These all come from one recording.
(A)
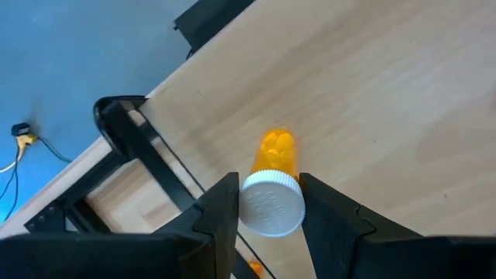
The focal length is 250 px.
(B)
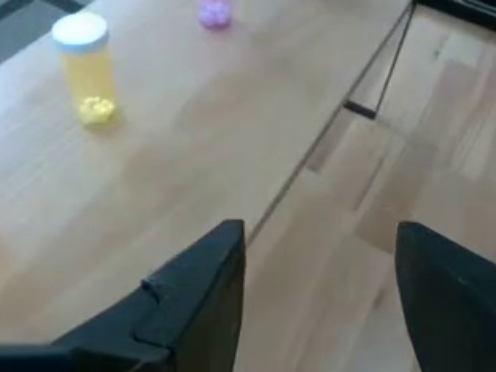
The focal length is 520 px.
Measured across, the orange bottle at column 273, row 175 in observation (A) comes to 2.1 cm.
